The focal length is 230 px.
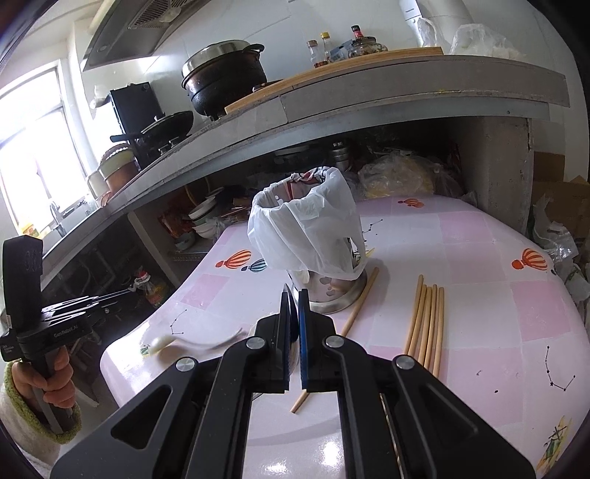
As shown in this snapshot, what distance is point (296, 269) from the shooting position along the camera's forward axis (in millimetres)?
272

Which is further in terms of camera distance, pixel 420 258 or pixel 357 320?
pixel 420 258

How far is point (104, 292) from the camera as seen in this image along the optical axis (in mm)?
1115

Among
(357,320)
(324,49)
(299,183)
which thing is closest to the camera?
(357,320)

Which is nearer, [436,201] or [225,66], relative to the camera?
[436,201]

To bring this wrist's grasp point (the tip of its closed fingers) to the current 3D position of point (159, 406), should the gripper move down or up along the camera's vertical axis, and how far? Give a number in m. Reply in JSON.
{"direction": "down", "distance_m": 0.017}

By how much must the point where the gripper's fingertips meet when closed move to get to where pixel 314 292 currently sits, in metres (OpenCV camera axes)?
(0.029, 0.030, 0.175)

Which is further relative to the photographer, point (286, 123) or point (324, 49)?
point (324, 49)

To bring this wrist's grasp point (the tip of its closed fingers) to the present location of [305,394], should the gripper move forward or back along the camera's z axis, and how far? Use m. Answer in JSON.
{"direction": "forward", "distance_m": 0.080}

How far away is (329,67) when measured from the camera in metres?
0.30

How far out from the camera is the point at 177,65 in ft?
2.85

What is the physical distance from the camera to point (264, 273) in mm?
433

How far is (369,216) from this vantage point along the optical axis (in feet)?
1.53

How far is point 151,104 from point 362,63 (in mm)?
1371

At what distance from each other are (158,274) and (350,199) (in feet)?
4.36

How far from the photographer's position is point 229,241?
586mm

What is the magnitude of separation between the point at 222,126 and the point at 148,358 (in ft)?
1.60

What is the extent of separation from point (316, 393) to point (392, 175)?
0.48 metres

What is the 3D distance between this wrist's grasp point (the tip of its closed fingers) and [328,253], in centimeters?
12.3

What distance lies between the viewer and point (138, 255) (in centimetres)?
150.7

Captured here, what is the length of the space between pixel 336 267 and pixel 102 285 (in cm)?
159.7

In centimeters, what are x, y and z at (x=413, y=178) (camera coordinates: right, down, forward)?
(28.7, -15.4, 46.7)

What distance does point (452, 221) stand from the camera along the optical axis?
1.151 feet

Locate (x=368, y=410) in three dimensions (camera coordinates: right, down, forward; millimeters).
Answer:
(21, 45, 47)

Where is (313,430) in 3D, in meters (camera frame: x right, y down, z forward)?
(0.021, 0.190, 0.171)

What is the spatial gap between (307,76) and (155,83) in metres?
1.34

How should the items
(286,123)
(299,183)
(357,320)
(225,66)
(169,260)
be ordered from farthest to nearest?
(169,260) > (225,66) > (286,123) > (299,183) > (357,320)
